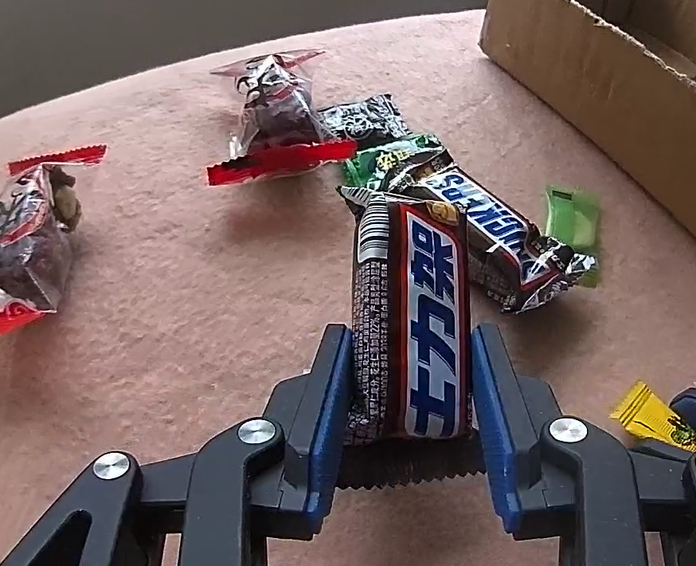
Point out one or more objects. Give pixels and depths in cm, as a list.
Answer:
- chocolate bar [412,320]: 11.2 cm

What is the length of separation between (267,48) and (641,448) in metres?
0.256

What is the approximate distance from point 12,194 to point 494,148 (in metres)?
0.202

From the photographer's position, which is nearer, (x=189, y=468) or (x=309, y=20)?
(x=189, y=468)

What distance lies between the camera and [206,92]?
0.221 m

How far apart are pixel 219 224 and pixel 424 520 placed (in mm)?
124

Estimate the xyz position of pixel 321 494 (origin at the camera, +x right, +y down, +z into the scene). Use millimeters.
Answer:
(-5, 37, 79)

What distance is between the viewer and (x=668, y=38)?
10.49 inches

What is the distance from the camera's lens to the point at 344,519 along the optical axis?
125mm

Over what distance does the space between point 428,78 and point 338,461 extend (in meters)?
0.204

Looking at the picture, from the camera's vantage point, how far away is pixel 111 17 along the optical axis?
542mm

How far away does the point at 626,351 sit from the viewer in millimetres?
153

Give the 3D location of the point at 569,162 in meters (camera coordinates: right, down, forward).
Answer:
(0.102, -0.054, 0.205)

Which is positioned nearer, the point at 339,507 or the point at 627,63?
the point at 339,507

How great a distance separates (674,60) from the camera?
26.1cm

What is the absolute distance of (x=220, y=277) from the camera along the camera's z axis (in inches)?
6.58

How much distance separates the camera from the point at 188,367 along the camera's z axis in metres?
0.148

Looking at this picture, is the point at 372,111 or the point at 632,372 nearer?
the point at 632,372
